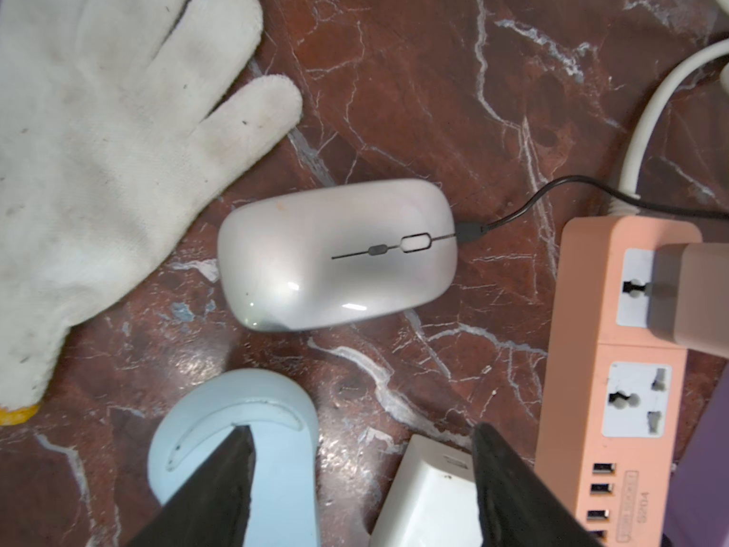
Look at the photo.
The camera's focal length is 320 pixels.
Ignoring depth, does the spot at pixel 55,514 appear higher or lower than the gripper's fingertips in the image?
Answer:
lower
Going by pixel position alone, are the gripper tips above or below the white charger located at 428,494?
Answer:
above
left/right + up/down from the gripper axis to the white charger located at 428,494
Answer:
3.0 centimeters right; 6.8 centimeters down
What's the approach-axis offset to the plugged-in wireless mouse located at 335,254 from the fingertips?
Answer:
roughly 6.0 centimeters
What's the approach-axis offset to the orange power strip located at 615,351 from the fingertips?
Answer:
roughly 5.2 centimeters
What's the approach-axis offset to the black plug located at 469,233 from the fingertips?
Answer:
roughly 8.8 centimeters
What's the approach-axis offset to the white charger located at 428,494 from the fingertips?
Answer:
roughly 2.3 centimeters
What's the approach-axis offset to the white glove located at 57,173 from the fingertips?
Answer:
roughly 7.3 centimeters
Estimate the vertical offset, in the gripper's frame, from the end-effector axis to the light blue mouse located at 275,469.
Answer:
3.5 centimeters down
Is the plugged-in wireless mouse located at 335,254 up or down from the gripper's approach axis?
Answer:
up
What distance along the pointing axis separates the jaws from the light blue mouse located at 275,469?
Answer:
roughly 1.4 centimeters
